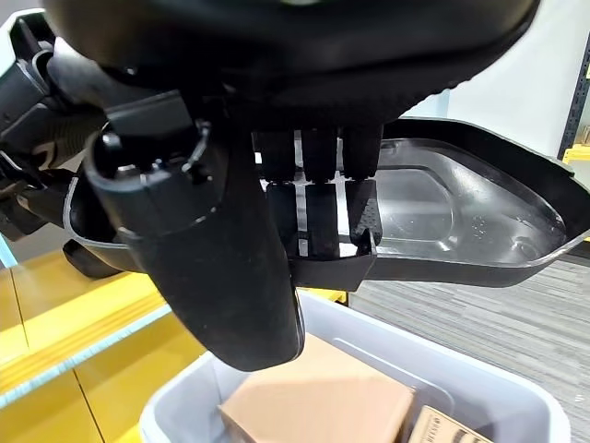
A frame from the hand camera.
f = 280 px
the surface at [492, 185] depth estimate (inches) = 7.3
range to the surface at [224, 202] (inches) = 2.4
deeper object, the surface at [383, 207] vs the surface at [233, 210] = surface at [383, 207]
